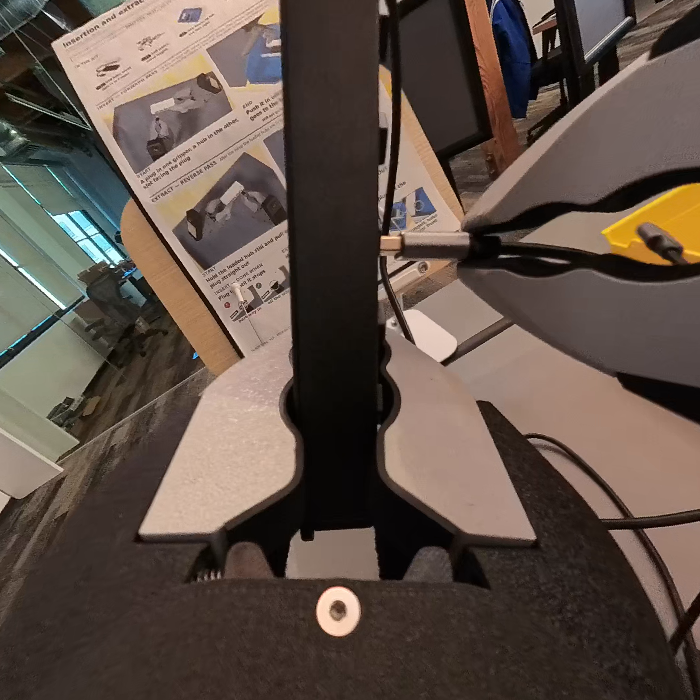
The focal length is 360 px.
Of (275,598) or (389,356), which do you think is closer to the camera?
(275,598)

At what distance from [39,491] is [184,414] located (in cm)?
359.3

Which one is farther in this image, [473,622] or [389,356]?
[389,356]

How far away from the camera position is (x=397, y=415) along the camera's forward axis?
88 millimetres

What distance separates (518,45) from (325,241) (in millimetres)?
3414

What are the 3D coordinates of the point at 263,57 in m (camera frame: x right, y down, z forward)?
(-0.091, -0.306, 0.386)

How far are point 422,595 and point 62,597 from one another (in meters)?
0.053

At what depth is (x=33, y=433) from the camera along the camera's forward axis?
284.1 centimetres

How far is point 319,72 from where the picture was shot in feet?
0.252

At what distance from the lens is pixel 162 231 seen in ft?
1.255

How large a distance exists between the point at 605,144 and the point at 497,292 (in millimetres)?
40

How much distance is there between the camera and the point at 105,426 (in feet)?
9.869

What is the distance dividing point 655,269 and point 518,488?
0.057 metres

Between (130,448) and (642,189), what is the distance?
2.948 metres

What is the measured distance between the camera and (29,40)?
367.0 cm

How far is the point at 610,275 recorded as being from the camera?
0.270 ft

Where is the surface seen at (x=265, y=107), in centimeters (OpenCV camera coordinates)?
(-8.9, -25.2, 38.3)

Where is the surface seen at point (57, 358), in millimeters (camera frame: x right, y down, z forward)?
(-3254, 107, 3936)

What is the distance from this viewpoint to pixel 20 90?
14.098 ft

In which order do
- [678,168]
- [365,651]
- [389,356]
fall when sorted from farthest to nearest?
1. [389,356]
2. [678,168]
3. [365,651]

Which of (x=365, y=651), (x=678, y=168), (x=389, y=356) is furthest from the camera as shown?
(x=389, y=356)

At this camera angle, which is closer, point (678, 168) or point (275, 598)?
point (275, 598)

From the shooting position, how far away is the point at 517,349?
1.433 feet
